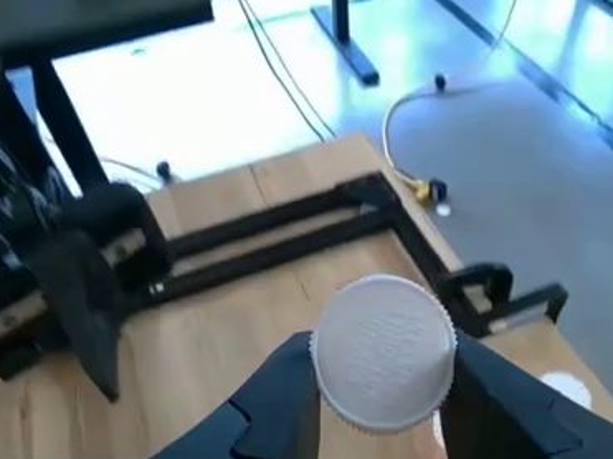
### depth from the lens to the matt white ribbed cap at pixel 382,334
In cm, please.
9

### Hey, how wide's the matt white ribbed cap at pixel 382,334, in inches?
1

